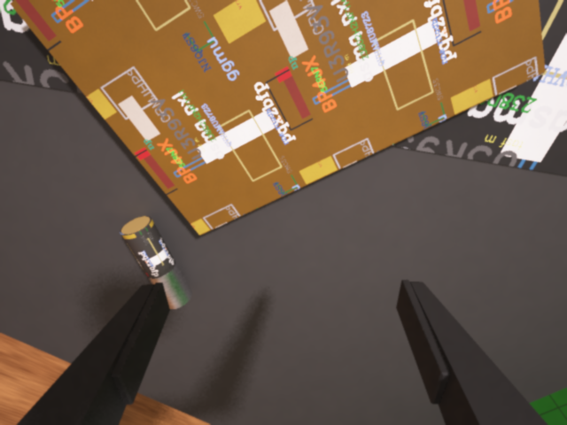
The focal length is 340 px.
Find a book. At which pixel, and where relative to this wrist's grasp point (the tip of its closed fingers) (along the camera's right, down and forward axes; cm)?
[279, 82], offset (-0.1, -9.4, 5.9)

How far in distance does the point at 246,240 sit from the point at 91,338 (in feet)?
0.57

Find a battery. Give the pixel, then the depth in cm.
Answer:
[156, 259], 22.5 cm

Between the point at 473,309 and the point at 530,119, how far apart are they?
16.5 cm

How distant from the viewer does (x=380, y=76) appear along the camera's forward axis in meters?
0.17

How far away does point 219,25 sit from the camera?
159mm

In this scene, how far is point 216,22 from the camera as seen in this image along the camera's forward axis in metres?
0.16

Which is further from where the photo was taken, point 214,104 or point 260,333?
point 260,333

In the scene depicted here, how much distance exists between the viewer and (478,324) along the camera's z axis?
30.0cm

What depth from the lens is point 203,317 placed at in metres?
0.28

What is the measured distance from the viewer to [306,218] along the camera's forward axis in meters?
0.23

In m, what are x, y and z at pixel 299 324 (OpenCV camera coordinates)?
(0.013, 0.097, 0.293)

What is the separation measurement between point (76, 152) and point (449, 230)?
253 millimetres

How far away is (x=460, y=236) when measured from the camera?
0.25 m

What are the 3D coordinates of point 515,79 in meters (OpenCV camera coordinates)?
(0.120, -0.069, 0.176)

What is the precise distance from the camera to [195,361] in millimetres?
316

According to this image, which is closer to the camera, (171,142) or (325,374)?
(171,142)

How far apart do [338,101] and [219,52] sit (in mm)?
65
